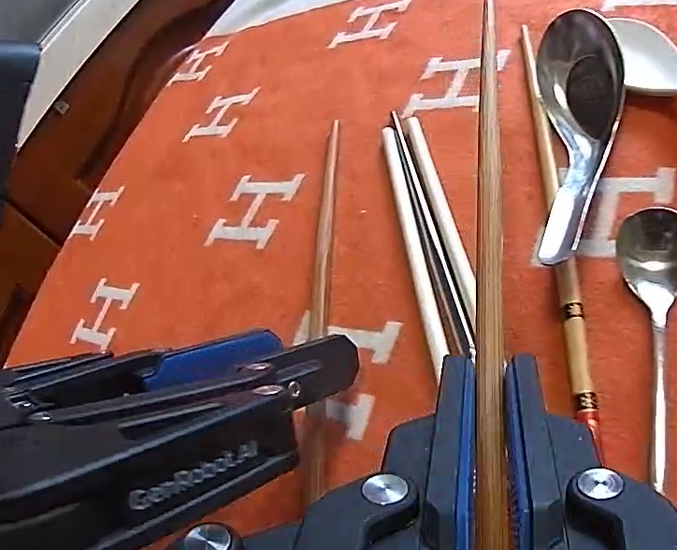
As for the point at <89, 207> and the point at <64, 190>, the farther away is the point at <64, 190>.
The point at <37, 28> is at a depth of 18.4 inches.
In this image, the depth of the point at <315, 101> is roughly 12.7 inches.
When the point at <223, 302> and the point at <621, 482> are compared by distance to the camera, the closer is the point at <621, 482>.
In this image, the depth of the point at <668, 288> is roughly 6.1 inches.
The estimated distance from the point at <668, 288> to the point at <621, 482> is 4.1 inches.
